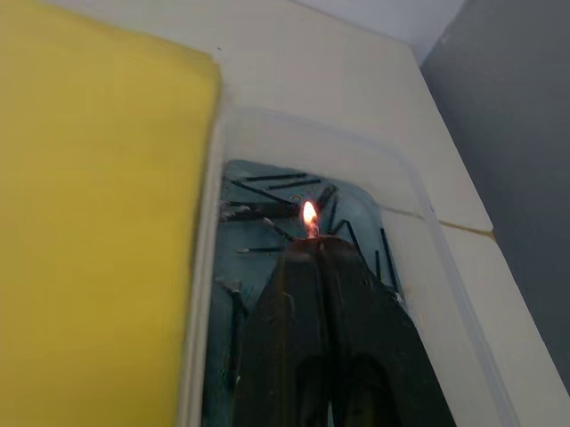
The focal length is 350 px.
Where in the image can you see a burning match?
(311,220)

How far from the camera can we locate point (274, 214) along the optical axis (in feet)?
0.78

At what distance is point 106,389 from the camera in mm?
150

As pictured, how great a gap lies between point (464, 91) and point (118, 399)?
567 mm

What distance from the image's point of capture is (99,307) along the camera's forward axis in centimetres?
16.9

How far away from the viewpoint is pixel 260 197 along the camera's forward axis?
0.24 m

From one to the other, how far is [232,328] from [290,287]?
4.88 inches

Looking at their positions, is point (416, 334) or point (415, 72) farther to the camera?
point (415, 72)

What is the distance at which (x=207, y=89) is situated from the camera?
300 mm

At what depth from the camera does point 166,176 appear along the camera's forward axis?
22.9 centimetres

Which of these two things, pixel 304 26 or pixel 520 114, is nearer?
pixel 520 114

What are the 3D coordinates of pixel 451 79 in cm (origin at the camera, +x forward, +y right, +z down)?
(55.1, 26.5, -21.1)

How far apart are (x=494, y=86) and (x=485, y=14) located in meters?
0.12

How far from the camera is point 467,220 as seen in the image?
36.6 cm

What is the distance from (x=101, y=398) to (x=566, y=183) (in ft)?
1.41

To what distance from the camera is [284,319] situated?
64 mm

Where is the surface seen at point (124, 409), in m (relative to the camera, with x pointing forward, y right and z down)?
(0.149, -0.070, 0.086)

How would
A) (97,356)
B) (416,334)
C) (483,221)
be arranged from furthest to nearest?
1. (483,221)
2. (97,356)
3. (416,334)
